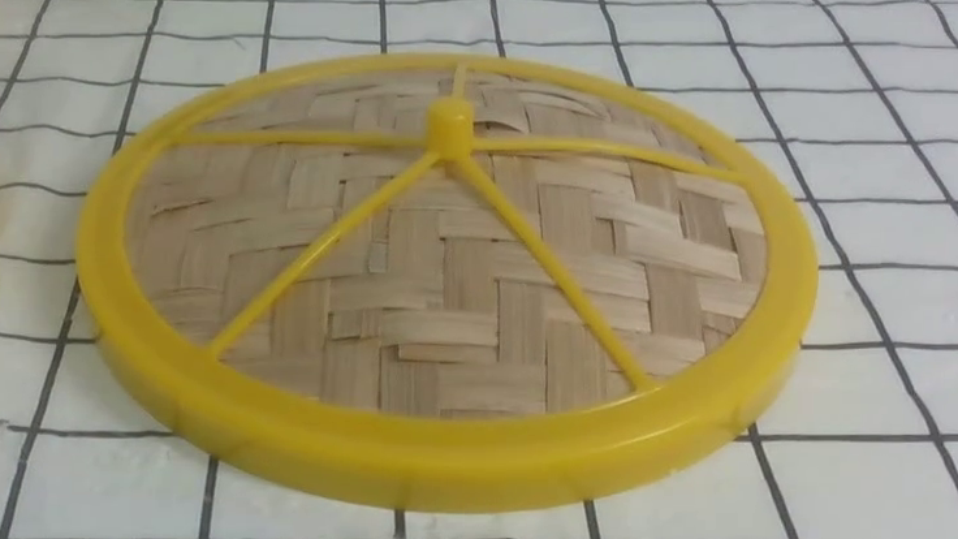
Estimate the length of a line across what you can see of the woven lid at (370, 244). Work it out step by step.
Real span ≈ 18.7 cm
Endpoints: (126, 244), (766, 244)
Span in pixels = 766 − 126 = 640 px
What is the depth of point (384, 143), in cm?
35.8
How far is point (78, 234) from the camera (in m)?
0.357
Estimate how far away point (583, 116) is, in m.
0.388
